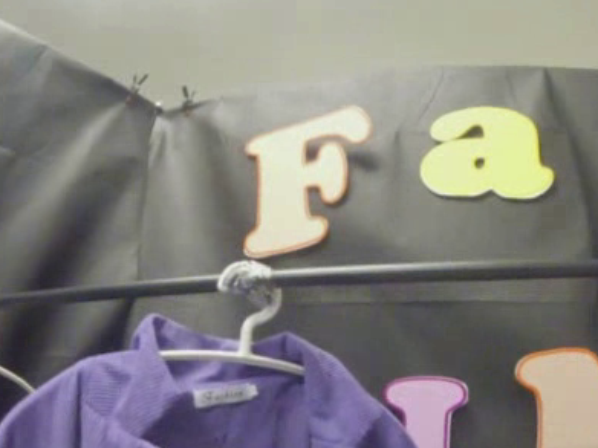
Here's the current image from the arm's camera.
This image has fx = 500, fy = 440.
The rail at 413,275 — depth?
0.389 m

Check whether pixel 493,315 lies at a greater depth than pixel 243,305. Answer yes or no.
no

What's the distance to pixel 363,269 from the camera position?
0.393 m

